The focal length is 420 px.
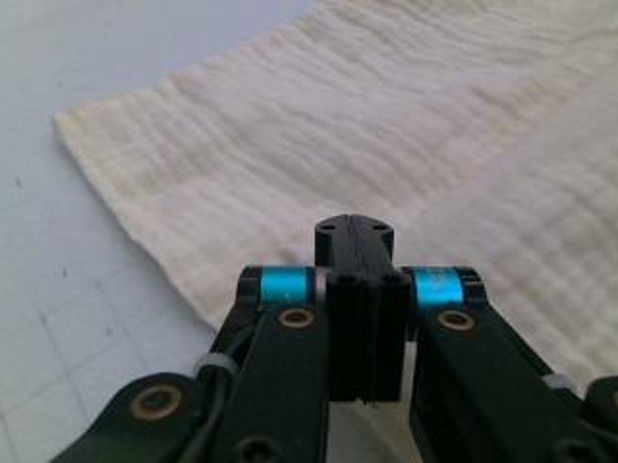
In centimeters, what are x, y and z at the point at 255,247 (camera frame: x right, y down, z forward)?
(-1.9, 0.6, 15.3)

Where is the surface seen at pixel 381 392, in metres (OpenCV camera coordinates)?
(0.014, 0.031, 0.080)

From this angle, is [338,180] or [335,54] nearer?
[338,180]

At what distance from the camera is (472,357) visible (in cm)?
6.2

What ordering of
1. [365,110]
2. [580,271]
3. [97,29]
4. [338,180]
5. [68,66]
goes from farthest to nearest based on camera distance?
[97,29], [68,66], [365,110], [338,180], [580,271]

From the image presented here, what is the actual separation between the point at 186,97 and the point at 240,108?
1.17 inches

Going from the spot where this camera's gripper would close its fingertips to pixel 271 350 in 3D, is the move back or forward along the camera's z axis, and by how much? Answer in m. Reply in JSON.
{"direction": "back", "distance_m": 0.049}

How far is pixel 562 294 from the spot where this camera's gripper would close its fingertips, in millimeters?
60

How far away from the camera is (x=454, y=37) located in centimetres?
24.5

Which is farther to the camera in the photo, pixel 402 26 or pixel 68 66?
pixel 402 26

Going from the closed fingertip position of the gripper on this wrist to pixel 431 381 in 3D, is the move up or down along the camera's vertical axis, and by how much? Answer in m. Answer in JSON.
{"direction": "down", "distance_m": 0.019}

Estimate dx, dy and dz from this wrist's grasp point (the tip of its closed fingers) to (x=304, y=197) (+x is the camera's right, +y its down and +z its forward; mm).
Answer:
(-12, -20, 55)

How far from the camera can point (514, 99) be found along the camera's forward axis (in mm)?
208

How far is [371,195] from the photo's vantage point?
168 mm

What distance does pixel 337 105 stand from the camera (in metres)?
0.204

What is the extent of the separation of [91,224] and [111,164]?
0.033 m

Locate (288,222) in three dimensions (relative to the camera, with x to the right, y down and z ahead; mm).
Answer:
(-8, -3, 160)

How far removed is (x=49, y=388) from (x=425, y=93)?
199 mm

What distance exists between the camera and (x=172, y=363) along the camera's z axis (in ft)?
0.416

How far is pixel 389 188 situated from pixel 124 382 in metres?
0.118

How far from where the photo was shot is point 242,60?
8.94 inches

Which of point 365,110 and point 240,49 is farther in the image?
point 240,49

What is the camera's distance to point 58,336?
0.132 meters

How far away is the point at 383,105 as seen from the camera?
20.4 centimetres

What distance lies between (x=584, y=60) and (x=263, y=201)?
0.199 metres

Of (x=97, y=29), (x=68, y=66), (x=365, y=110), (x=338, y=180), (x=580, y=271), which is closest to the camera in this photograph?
(x=580, y=271)

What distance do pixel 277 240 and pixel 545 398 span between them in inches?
4.36
